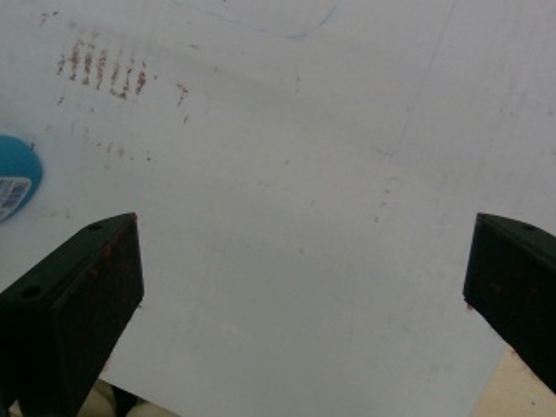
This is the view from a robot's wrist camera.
Query: Is pixel [336, 336] in excess of 20 cm from the lens? Write 1 for yes and 0 for no.
Result: 1
Query: Pixel [49, 84] or pixel [99, 322], which one's closer?
Result: Pixel [99, 322] sits closer.
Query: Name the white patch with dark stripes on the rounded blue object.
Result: A barcode label.
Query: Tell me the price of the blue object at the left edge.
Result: Can't tell from the photo.
Query: What's the straight distance from pixel [304, 195] over to the stained white sheet located at [291, 216]?
Result: ~2.0 cm
Query: Distance from camera to the stained white sheet located at [291, 216]: does it exceed 50 cm? Write 1 for yes and 0 for no.
Result: 0
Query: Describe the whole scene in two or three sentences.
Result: A white surface with brown smudges and a few faint blue lines fills most of the view. Part of a rounded blue object with a white label shows at the left edge. Two dark gripper fingers reach in from the lower left and the right.
